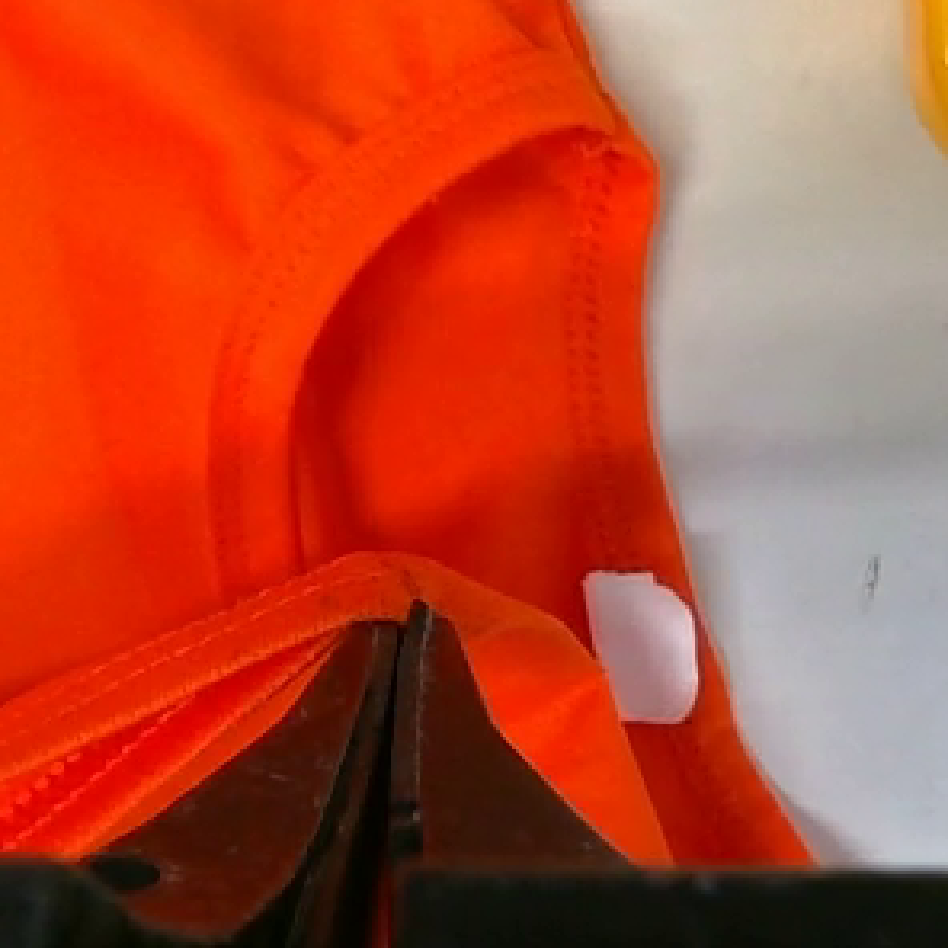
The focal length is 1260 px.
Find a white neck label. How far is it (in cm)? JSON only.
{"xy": [645, 648], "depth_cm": 22.2}
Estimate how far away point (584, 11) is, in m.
0.20
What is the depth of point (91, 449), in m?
0.22
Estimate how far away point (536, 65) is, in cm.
19.5
